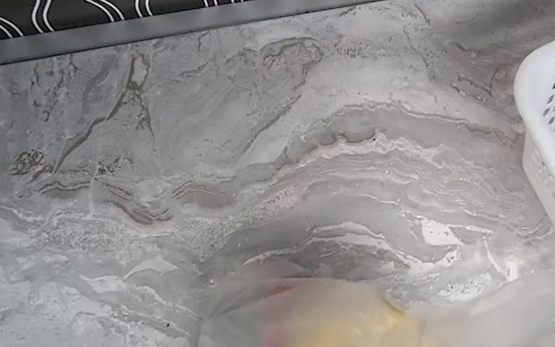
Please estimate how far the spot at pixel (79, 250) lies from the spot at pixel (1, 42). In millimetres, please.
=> 201 millimetres
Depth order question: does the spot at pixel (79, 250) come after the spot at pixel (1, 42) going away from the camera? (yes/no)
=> No
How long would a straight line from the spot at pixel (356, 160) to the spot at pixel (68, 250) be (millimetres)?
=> 226 millimetres
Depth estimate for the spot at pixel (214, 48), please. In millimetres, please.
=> 462 millimetres
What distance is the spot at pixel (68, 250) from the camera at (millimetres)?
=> 408 millimetres
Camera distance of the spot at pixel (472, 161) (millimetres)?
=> 392 millimetres
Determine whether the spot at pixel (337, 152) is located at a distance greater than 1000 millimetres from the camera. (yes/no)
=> No
